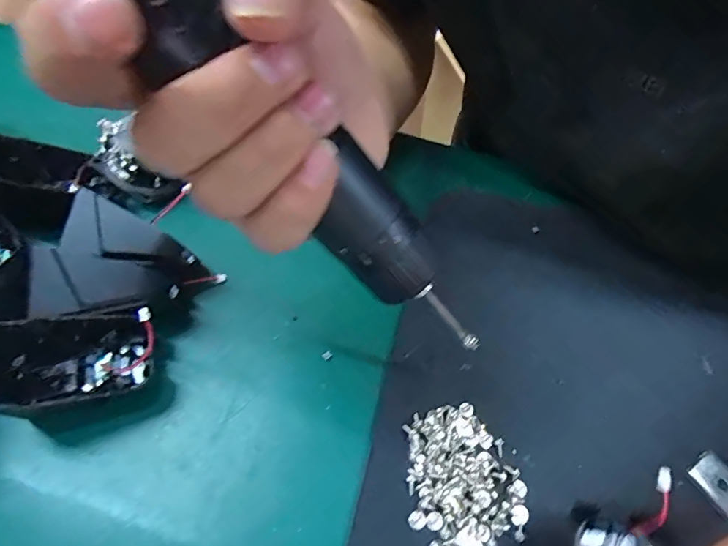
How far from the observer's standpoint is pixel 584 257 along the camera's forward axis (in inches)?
11.82

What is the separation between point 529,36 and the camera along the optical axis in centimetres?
24.0

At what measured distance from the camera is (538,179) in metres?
0.316

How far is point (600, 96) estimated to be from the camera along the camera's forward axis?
233mm

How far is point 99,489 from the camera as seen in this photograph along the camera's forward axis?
0.771 ft

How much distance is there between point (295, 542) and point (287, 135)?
0.183 m

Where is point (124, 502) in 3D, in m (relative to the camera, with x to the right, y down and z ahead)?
(-0.110, 0.107, 0.231)

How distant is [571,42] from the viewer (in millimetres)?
222

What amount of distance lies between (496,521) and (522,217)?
190 mm

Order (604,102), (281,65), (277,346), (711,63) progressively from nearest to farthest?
(281,65), (711,63), (604,102), (277,346)

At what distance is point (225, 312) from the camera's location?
28.8cm

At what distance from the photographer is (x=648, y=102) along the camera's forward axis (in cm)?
21.8

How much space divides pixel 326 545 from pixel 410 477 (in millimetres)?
48

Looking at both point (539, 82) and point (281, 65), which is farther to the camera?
point (539, 82)

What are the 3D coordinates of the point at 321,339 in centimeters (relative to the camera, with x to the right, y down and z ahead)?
(-2.3, 3.8, 27.4)

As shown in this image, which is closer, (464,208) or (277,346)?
(277,346)

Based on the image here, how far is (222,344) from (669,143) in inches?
10.28

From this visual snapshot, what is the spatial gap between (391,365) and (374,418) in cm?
3.0

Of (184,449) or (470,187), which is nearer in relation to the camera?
(184,449)

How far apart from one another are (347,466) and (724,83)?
24.8 centimetres

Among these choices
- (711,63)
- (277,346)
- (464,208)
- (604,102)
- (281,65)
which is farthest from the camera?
(464,208)

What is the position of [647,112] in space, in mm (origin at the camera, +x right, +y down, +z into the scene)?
(141, -80, 221)

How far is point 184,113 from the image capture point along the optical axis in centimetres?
13.0
